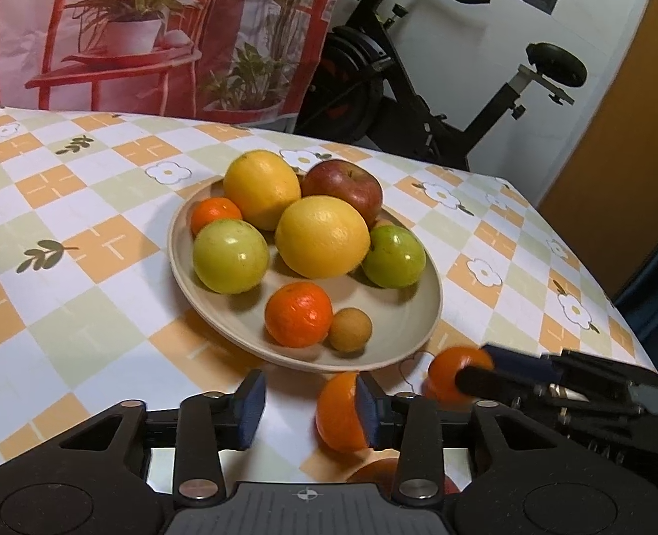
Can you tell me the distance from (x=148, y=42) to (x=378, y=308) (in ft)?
2.646

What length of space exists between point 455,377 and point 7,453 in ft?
0.808

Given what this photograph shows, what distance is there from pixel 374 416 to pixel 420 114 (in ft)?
3.482

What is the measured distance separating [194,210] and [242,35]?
87.6cm

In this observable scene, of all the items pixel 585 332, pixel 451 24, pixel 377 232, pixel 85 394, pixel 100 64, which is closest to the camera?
pixel 85 394

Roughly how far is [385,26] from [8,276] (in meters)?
1.330

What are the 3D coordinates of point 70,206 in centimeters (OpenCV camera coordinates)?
(-20.8, -5.3, 24.7)

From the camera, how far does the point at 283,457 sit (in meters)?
0.170

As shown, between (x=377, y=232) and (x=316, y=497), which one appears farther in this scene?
(x=377, y=232)

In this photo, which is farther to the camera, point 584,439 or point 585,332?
point 585,332

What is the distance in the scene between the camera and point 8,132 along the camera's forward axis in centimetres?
29.7

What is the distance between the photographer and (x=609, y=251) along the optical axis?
2.397 feet

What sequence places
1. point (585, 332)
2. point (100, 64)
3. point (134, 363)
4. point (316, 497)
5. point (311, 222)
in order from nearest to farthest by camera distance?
point (316, 497) < point (134, 363) < point (311, 222) < point (585, 332) < point (100, 64)

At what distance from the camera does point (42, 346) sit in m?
0.162

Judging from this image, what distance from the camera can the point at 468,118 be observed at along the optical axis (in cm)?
132.3

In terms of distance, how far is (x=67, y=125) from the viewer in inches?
13.27

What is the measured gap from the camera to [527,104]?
3.860 feet

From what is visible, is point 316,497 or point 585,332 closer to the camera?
point 316,497

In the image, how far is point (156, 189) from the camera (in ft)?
0.967

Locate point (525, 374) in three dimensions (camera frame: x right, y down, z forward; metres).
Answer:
(0.125, 0.065, 0.206)

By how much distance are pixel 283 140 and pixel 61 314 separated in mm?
337

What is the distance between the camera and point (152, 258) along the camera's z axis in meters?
0.238

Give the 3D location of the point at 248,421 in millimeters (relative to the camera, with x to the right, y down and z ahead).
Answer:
(-24, 45, 102)
